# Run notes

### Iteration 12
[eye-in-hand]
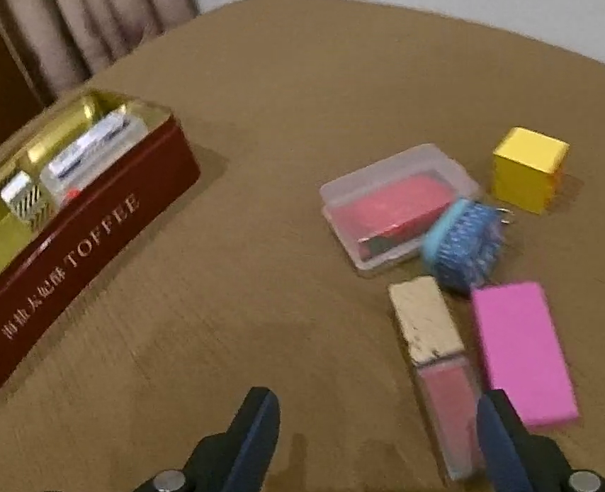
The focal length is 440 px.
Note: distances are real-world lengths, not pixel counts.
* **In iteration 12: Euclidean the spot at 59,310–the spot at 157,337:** 82 millimeters

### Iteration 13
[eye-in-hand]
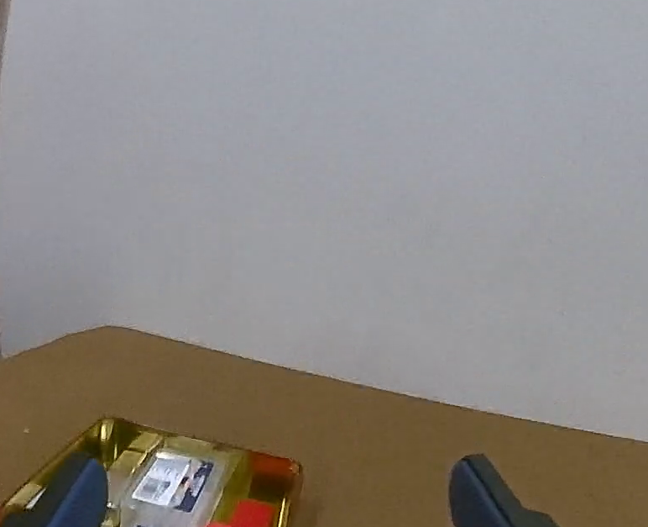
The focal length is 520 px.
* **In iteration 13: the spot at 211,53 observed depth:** 676 millimeters
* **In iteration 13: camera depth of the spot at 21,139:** 776 millimeters
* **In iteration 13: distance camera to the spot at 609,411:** 633 millimeters
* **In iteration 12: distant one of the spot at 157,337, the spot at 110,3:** the spot at 110,3
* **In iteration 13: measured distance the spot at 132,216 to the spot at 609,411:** 760 millimeters
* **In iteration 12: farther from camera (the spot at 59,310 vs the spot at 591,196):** the spot at 59,310
